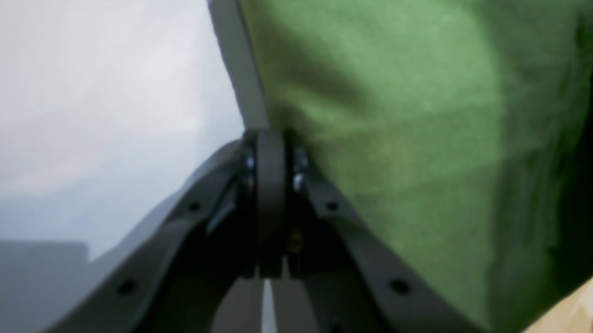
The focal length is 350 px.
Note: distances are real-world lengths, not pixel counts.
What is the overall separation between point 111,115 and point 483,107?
0.430ft

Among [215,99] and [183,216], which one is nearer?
[183,216]

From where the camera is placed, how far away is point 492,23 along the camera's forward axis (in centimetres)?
14.7

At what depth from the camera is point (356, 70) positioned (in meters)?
0.109

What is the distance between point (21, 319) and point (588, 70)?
0.797ft

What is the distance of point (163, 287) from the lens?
0.060m

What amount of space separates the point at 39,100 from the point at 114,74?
0.81 inches

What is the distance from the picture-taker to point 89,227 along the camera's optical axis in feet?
0.309

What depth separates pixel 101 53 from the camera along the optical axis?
0.094 meters

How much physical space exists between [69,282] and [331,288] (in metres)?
0.074

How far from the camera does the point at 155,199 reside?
0.102m

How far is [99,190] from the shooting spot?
0.312ft

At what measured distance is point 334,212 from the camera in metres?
0.082

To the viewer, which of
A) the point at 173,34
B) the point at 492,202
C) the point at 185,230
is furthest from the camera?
the point at 492,202

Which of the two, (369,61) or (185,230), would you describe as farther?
(369,61)

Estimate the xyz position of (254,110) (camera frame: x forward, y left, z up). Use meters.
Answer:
(0.113, 0.014, 0.018)

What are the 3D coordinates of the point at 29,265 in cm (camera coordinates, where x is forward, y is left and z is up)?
(8.8, 7.4, -2.7)

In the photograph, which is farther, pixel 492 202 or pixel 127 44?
pixel 492 202

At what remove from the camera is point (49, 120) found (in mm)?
89

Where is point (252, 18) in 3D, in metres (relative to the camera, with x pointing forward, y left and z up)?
(0.106, 0.014, 0.045)

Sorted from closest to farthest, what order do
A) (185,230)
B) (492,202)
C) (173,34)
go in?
(185,230) → (173,34) → (492,202)

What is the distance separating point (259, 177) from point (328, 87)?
0.036m
